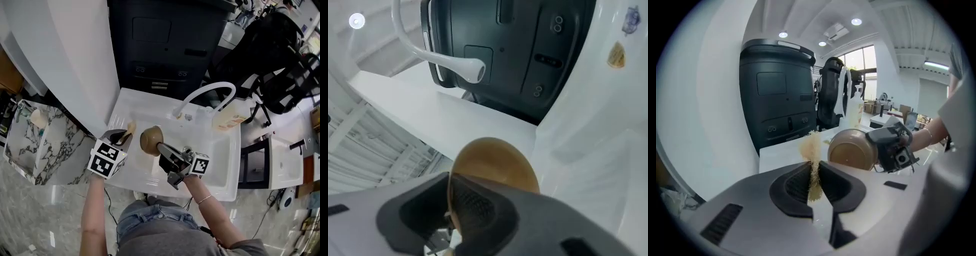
distance from the brown bowl @ (496,159) to the point at (414,96) (cm)? Just the number.
57
distance from the point at (466,72) to the point at (555,86) (cm)? Just the number.
38
distance from the point at (362,151) to the point at (398,61) (cm)? Just the number.
362
distance from the point at (417,88) to the point at (361,170) (cm)? Just the number.
243
